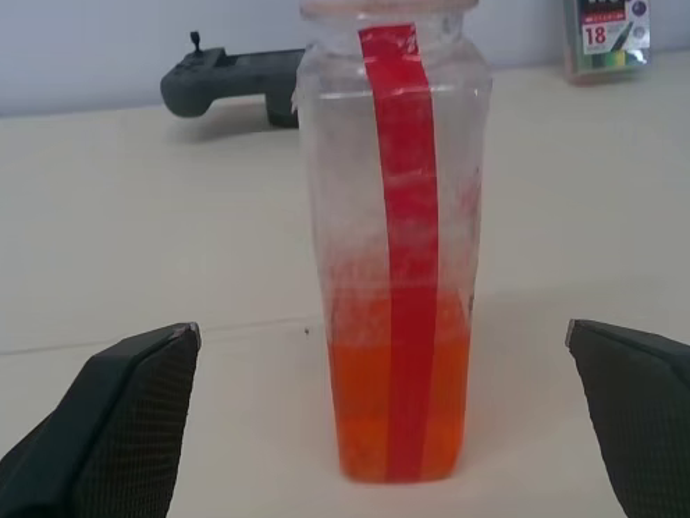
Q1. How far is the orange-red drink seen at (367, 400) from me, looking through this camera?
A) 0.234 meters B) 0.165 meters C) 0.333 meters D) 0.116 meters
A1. B)

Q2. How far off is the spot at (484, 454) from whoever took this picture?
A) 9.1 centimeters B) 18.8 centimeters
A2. B)

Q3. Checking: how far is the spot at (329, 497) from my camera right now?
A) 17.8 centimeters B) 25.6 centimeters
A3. A)

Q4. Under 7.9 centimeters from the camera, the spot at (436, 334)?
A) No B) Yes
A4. A)

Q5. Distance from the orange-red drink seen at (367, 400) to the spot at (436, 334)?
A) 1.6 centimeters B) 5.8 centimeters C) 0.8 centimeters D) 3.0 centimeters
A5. D)

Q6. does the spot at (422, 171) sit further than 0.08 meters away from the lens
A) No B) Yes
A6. B)

